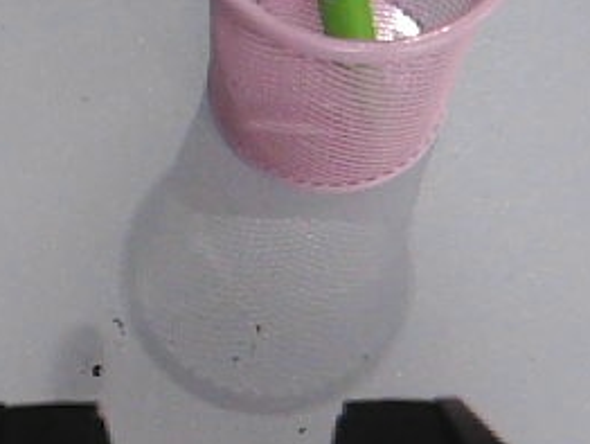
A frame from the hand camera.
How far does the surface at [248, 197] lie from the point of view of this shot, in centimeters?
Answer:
Around 36.9 centimeters.
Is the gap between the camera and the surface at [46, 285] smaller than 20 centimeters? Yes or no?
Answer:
no
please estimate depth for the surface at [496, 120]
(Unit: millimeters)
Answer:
It's 385 millimeters away.
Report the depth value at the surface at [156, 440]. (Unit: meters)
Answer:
Around 0.338 meters.
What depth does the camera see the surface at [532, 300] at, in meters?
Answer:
0.363 meters, roughly.
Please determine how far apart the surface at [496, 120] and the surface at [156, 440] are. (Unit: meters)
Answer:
Approximately 0.157 meters.
